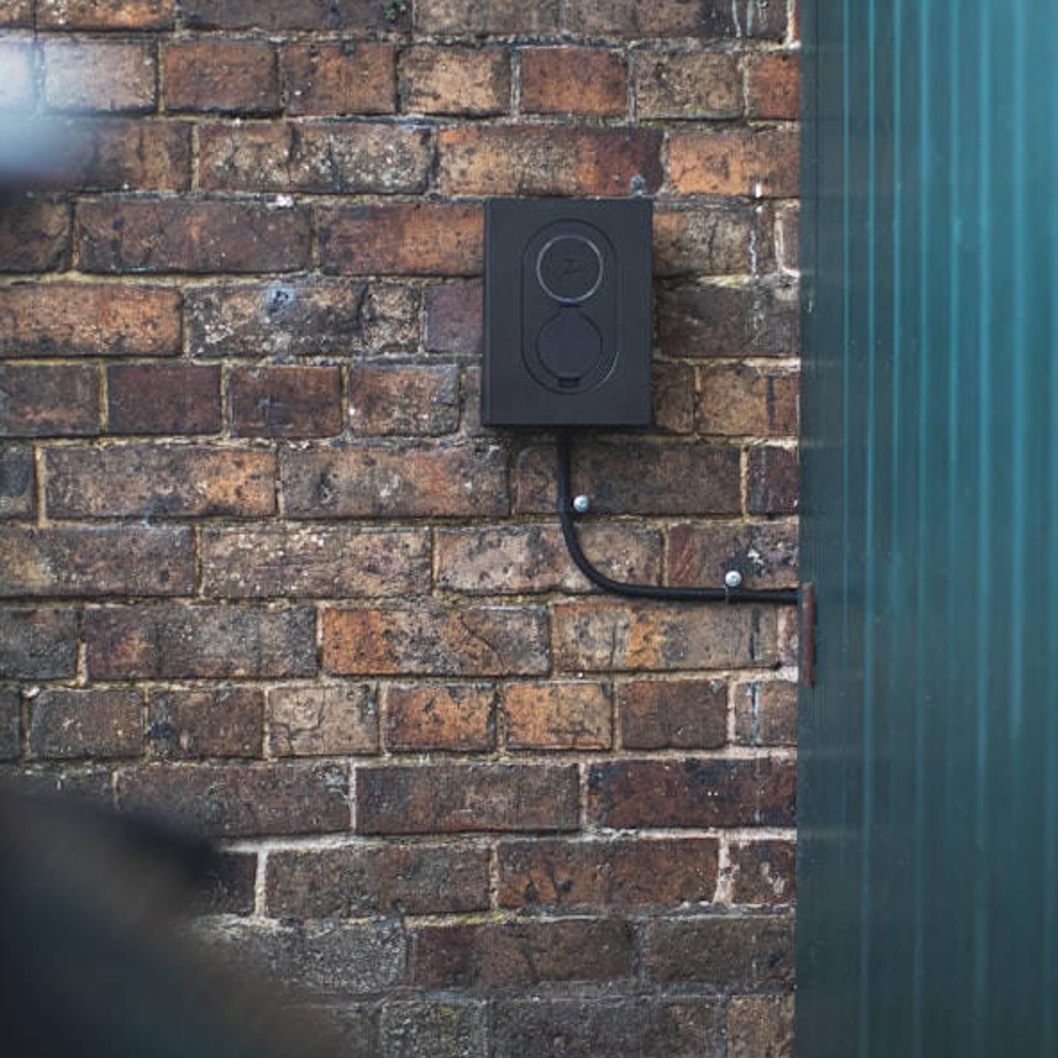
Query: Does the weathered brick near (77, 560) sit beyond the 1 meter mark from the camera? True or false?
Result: True
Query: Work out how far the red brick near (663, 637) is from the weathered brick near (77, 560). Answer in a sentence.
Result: The straight-line distance between the red brick near (663, 637) and the weathered brick near (77, 560) is 0.58 meters.
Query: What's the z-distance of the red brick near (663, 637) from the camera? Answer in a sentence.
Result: In this image, the depth of the red brick near (663, 637) is roughly 1.70 meters.
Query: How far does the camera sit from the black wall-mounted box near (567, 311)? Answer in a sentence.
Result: The distance between the camera and the black wall-mounted box near (567, 311) comes out to 1.64 meters.
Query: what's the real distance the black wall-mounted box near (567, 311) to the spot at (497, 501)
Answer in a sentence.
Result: The actual distance between the black wall-mounted box near (567, 311) and the spot at (497, 501) is close to 0.20 meters.
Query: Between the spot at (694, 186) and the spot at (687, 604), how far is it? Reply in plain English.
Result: Straight-line distance, the spot at (687, 604) to the spot at (694, 186): 0.41 meters.
